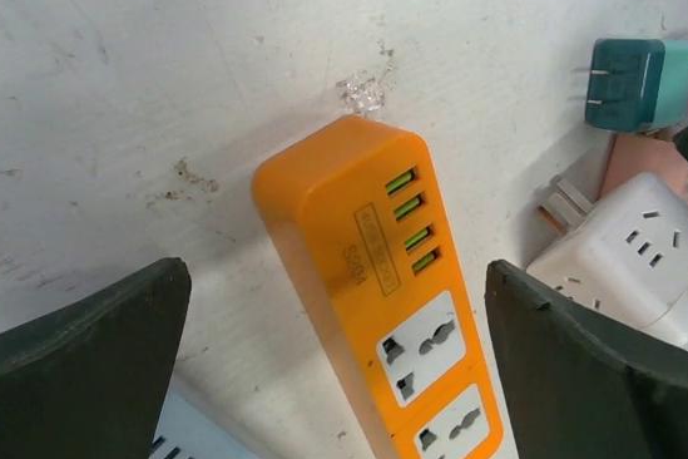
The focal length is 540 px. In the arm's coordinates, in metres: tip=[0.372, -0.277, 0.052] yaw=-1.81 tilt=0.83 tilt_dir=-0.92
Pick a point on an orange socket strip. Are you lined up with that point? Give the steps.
Orange socket strip: pixel (346, 193)
Going straight down, the gripper lands at: (318, 259)
Gap right in the image ≈ 0.009 m
Gap up in the image ≈ 0.019 m
Image right, in the arm's axes = (cos(yaw), sin(yaw)) = (cos(-1.81), sin(-1.81)) = (-0.237, -0.972)
Image up, in the arm's axes = (-sin(yaw), cos(yaw)) = (0.972, -0.237)
Move = gap right · image right + gap up · image up = 0.009 · (-0.237, -0.972) + 0.019 · (0.972, -0.237) = (0.016, -0.013) m
Goal = tip + move = (0.372, -0.277) + (0.016, -0.013) = (0.388, -0.290) m
Distance to move = √(0.016² + (-0.013)²) = 0.021 m
Lined up (within 0.02 m)? 0.021 ≥ 0.02, so no
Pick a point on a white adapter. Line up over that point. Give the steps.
White adapter: pixel (642, 263)
Going straight down, the gripper lands at: (318, 259)
Gap right in the image ≈ 0.134 m
Gap up in the image ≈ -0.023 m
Image right, in the arm's axes = (cos(yaw), sin(yaw)) = (cos(-1.81), sin(-1.81)) = (-0.237, -0.972)
Image up, in the arm's axes = (-sin(yaw), cos(yaw)) = (0.972, -0.237)
Move = gap right · image right + gap up · image up = 0.134 · (-0.237, -0.972) + (-0.023) · (0.972, -0.237) = (-0.054, -0.125) m
Goal = tip + move = (0.372, -0.277) + (-0.054, -0.125) = (0.318, -0.402) m
Distance to move = √((-0.054)² + (-0.125)²) = 0.136 m
Lined up before the move (within 0.02 m)? 0.136 ≥ 0.02, so no
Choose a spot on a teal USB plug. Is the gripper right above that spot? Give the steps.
Teal USB plug: pixel (638, 97)
Going straight down, the gripper lands at: (318, 259)
Gap right in the image ≈ 0.170 m
Gap up in the image ≈ 0.040 m
Image right, in the arm's axes = (cos(yaw), sin(yaw)) = (cos(-1.81), sin(-1.81)) = (-0.237, -0.972)
Image up, in the arm's axes = (-sin(yaw), cos(yaw)) = (0.972, -0.237)
Move = gap right · image right + gap up · image up = 0.170 · (-0.237, -0.972) + 0.040 · (0.972, -0.237) = (-0.001, -0.175) m
Goal = tip + move = (0.372, -0.277) + (-0.001, -0.175) = (0.371, -0.452) m
Distance to move = √((-0.001)² + (-0.175)²) = 0.175 m
Lined up (within 0.02 m)? 0.175 ≥ 0.02, so no
